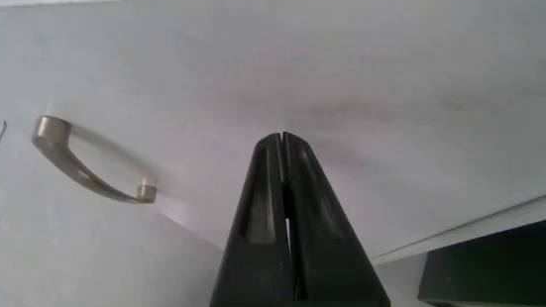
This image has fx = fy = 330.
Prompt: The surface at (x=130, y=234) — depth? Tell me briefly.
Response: Close to 93.4 cm.

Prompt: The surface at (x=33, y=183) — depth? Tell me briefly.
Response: Close to 102.0 cm.

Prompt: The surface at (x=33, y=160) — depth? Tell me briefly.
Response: Close to 104.3 cm.

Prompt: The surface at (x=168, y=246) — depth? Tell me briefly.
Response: Close to 91.4 cm.

